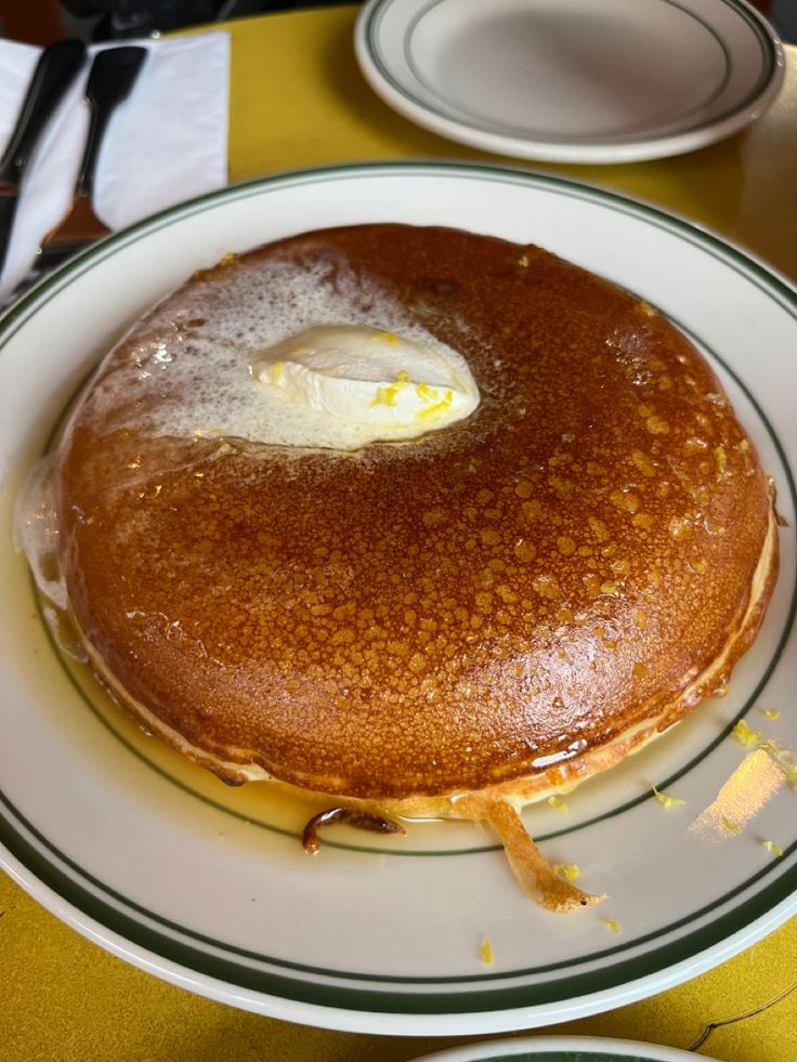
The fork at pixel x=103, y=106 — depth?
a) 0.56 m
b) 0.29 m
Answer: a
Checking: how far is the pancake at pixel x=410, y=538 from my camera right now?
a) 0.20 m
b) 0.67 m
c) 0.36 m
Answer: c
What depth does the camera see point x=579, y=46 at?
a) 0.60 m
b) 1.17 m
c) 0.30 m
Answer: a
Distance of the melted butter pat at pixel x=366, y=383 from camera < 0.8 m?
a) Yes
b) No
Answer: a
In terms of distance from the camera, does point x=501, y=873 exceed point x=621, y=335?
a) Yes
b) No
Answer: b
